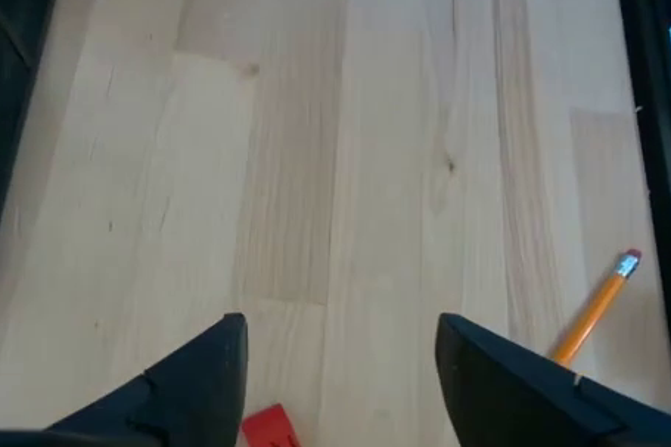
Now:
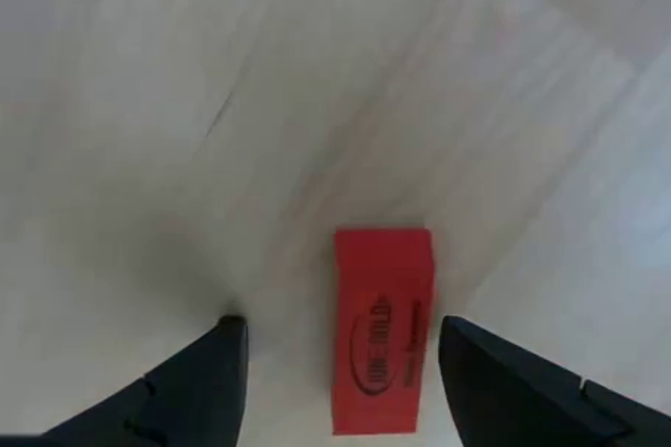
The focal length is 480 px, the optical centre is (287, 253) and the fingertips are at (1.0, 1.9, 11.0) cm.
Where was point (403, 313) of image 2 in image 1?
[286, 446]
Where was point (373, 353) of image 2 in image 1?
out of view
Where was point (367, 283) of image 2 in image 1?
[262, 437]
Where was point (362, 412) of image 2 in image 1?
out of view
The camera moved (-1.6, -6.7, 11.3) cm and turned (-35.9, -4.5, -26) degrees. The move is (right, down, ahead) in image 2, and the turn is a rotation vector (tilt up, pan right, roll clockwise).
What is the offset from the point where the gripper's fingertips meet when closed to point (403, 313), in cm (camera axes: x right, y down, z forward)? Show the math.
Same point in image 1: (286, 446)
Lens distortion: small
With the camera's turn undone = (286, 446) rotated by (35.9, 4.5, 26) degrees = (309, 133)
Shift in y = 133 - 313 = -180 px
Pixels from centre = 133 - 253 = -120 px
Depth = (focal length * move down - pixels from centre * move ahead) / shift = (480 * (-6.7) - (-120) * 11.3) / (-180) = (-3216 - (-1356)) / (-180) = -1860 / (-180) = 10.3 cm
Right of the camera = (x - centre x) * depth / focal length = (403 - 287) * 10.3 / 480 = 2.5 cm
Down from the camera = (y - centre y) * depth / focal length = (313 - 253) * 10.3 / 480 = 1.3 cm
Offset = (right, down, depth) - fingertips = (2.5, 1.3, 10.3) - (1.0, 1.9, 11.0) = (1.5, -0.6, -0.7) cm
Between the fingers? yes
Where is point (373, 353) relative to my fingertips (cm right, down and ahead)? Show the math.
Same point in image 1: out of view, so can't triangulate
Depth by eye ≈ 10.5 cm
Right of the camera = (x - centre x) * depth / focal length = (373 - 287) * 10.5 / 480 = 1.9 cm
Down from the camera = (y - centre y) * depth / focal length = (353 - 253) * 10.5 / 480 = 2.2 cm
Offset = (right, down, depth) - fingertips = (1.9, 2.2, 10.5) - (1.0, 1.9, 11.0) = (0.9, 0.3, -0.5) cm
Between the fingers? yes
